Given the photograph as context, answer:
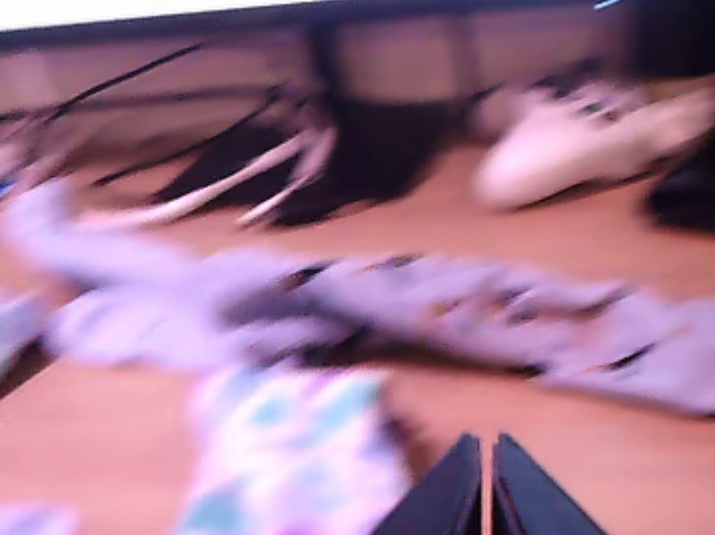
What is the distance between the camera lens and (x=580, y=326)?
1.240 ft

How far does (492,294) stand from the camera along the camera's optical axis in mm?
393

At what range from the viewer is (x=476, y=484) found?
11.1cm

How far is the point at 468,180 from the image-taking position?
1.926 ft

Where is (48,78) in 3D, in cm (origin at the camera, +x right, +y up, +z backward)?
(-25.5, 15.8, -79.8)

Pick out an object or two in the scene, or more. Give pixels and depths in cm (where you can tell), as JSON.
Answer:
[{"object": "pale blue sock", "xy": [660, 340], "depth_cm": 35.3}, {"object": "tie-dye sock", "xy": [288, 476]}]

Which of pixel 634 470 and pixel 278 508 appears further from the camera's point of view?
pixel 634 470

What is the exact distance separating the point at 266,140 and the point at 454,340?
34.7 centimetres

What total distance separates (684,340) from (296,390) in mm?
153

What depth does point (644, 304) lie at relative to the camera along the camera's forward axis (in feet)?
1.205

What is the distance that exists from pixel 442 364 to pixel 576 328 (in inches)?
2.49

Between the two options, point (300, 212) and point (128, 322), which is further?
point (300, 212)

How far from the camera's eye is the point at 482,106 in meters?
0.643

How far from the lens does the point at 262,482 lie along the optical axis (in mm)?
292

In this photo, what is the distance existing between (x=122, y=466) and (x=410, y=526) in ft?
1.006

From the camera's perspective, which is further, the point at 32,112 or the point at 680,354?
the point at 32,112

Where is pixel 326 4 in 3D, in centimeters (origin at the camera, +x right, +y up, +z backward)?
(-1.9, 16.5, -57.5)

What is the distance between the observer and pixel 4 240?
2.087ft
